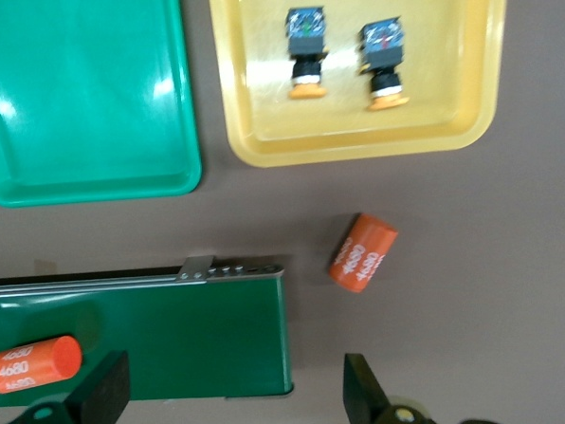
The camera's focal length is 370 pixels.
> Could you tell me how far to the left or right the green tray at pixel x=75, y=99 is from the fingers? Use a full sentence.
For the fingers to line up with the green tray at pixel x=75, y=99, the hand should shift 7.6 inches left.
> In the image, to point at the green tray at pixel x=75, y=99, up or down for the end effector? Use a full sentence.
To point right at the green tray at pixel x=75, y=99, the image-frame shift for the gripper is up.
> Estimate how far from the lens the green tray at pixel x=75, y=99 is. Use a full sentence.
The distance from the camera to the green tray at pixel x=75, y=99 is 15.6 inches.
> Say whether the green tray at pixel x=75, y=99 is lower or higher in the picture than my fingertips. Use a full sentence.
The green tray at pixel x=75, y=99 is higher in the picture.
